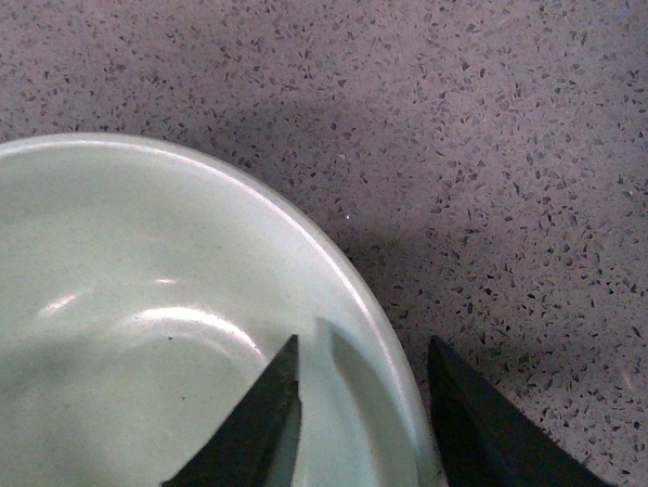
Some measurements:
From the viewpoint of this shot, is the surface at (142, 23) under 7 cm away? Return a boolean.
false
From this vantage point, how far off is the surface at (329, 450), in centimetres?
10.6 cm
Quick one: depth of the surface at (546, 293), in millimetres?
118 mm
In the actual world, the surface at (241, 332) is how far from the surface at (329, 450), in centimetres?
3.8 cm
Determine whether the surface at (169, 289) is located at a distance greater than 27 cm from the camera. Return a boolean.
false
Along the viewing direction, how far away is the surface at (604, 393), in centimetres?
11.2 cm
